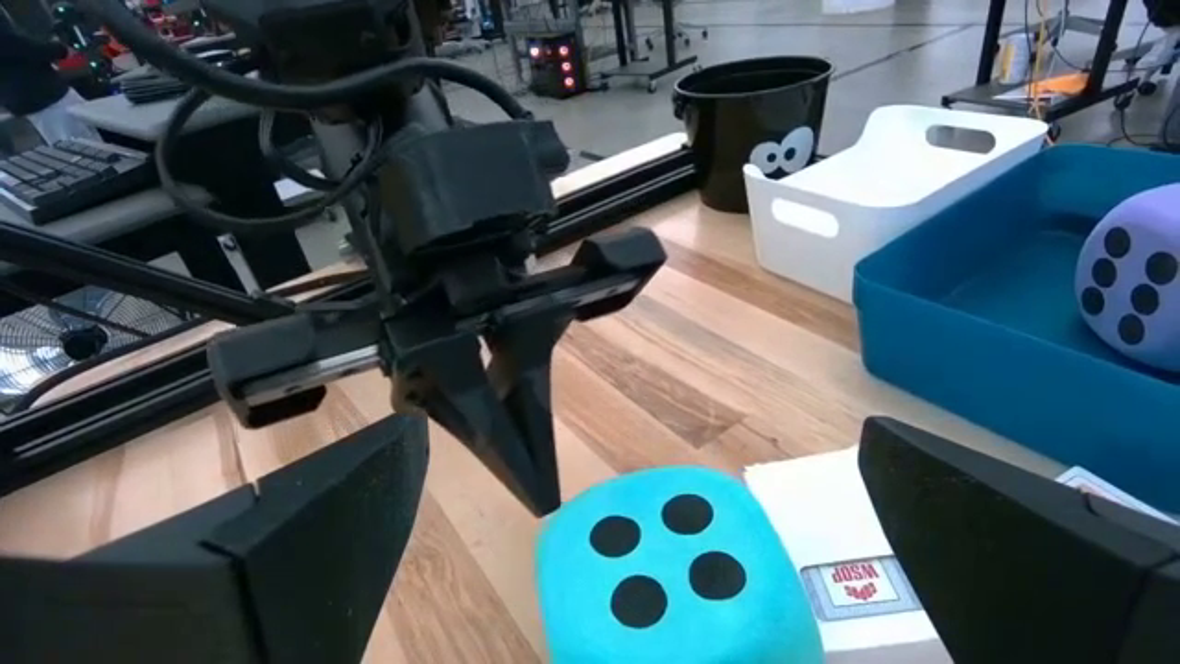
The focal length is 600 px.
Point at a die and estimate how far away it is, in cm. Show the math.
Pixel: (670, 587)
Edges: (537, 565), (791, 565)
Apparent size = 791 − 537 = 254 px
Actual size ≈ 8.0 cm
Distance from the camera = focal length × actual size / apparent size = 600 × 8.0 / 254 = 18.9 cm
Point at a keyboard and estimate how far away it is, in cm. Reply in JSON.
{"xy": [67, 176], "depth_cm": 77.9}
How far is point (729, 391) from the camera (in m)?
0.373
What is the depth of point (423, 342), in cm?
21.9
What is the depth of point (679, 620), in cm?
17.1
